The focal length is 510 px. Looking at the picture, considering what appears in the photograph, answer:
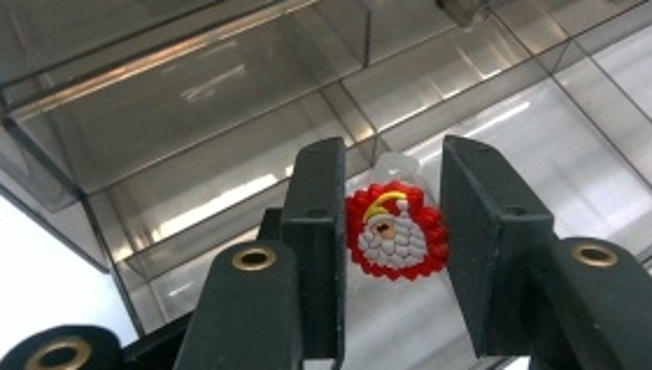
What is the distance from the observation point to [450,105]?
0.562 feet

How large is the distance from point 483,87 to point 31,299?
156 millimetres

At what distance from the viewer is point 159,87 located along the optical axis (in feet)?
0.336

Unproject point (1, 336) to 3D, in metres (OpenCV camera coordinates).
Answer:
(-0.087, 0.041, 0.140)

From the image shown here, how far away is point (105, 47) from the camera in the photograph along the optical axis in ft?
0.297

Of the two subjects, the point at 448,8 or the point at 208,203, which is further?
the point at 208,203

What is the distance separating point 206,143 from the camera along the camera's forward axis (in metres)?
0.161

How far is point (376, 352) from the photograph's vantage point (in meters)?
0.134

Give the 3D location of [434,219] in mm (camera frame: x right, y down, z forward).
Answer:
(22, 7, 101)

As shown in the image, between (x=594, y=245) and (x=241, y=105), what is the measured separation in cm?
8.0

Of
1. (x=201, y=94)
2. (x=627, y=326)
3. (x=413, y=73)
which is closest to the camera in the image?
(x=627, y=326)

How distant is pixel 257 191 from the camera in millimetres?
154

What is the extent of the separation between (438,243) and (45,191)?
0.270 ft

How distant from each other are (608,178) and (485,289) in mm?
104

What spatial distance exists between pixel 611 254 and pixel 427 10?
76 millimetres

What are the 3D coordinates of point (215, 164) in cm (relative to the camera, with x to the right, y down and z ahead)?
(-3.3, -0.6, 15.8)

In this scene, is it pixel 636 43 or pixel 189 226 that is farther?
pixel 636 43

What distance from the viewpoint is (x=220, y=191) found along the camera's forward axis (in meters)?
0.154

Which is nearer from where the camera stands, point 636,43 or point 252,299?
point 252,299

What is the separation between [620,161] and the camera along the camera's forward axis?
0.160 metres

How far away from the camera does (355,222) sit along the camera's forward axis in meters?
0.103

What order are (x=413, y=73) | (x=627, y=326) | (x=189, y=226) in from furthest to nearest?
(x=413, y=73), (x=189, y=226), (x=627, y=326)

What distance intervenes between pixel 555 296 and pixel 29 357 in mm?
67
